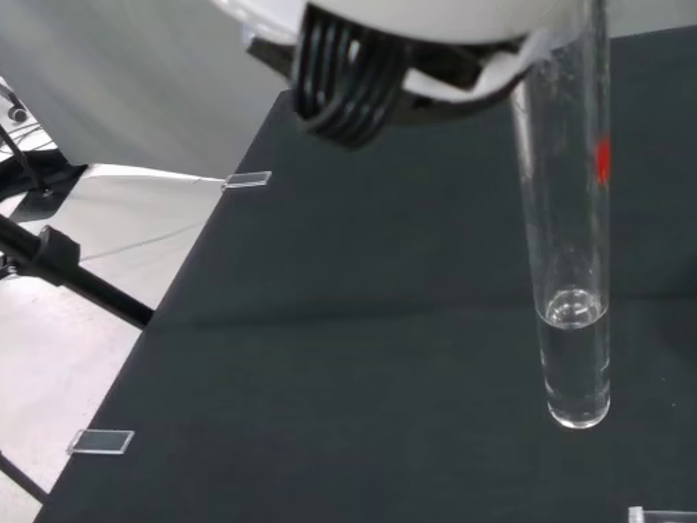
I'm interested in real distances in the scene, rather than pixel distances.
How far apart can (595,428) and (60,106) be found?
1.786 metres

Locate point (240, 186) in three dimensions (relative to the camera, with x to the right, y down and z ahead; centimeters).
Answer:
(-9.7, -6.8, 77.2)

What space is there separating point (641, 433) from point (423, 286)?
0.194m

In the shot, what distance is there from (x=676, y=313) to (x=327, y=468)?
0.760 feet

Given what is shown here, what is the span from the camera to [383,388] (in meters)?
0.537

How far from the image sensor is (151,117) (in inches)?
74.45

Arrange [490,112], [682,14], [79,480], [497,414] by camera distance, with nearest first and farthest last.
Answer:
[497,414] → [79,480] → [490,112] → [682,14]

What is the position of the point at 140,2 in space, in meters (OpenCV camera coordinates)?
(-0.392, -0.491, 1.631)

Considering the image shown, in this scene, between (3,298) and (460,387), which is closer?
(460,387)

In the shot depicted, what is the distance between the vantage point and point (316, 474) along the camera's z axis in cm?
50.4

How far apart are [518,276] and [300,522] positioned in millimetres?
220

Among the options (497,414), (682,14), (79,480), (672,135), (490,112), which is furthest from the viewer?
(682,14)

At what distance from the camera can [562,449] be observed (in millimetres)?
463

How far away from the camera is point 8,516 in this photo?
1.425 m

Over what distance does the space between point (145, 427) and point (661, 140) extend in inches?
16.96

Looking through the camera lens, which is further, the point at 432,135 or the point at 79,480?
the point at 432,135

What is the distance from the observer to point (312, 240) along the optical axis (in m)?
0.678

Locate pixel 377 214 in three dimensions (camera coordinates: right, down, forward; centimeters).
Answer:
(2.3, -3.8, 67.6)

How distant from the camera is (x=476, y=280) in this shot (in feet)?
1.916

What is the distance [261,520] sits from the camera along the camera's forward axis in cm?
49.3

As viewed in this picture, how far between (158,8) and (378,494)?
1352 mm

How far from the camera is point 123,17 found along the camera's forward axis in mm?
1680
